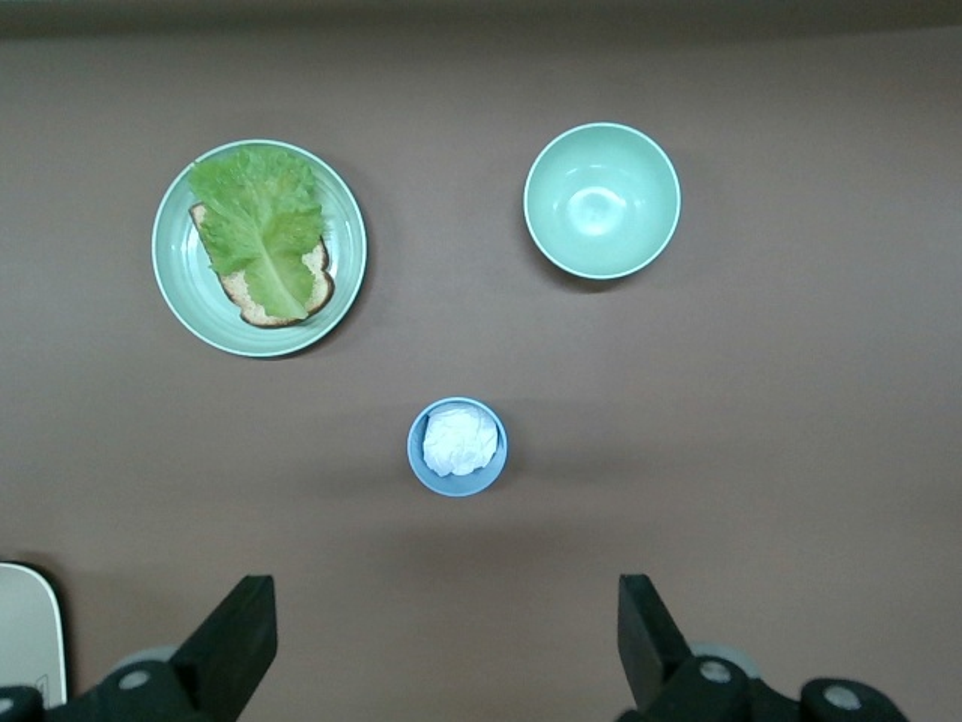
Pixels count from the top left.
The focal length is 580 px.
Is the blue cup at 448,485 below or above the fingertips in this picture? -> Above.
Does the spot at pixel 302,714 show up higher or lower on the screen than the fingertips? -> Lower.
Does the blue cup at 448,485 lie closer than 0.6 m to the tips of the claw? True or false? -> True.
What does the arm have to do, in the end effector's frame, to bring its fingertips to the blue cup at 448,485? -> 0.023 m to the left, 0.073 m down, 0.350 m forward.
